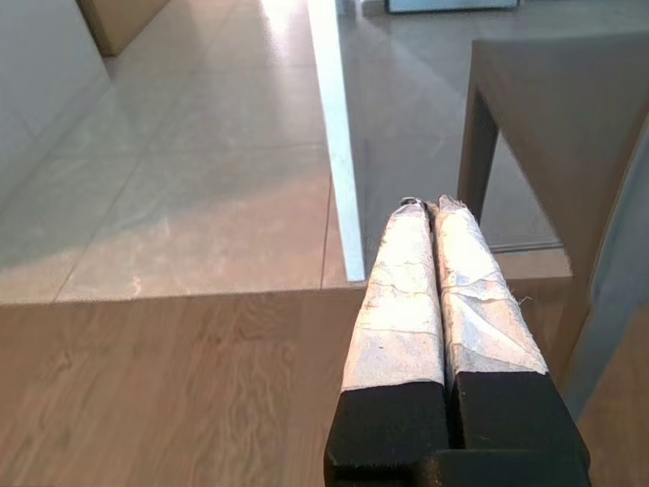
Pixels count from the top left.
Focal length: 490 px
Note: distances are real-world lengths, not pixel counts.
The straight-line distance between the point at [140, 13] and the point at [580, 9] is 2.16 metres.
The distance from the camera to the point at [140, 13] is 2.49 metres.
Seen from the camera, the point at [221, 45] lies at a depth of 2.26 metres.
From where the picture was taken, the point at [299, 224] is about 1.28 metres away.
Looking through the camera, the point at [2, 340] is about 1.12 metres away.
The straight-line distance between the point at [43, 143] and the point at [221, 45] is 0.93 metres.
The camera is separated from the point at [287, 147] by 1.56 metres.
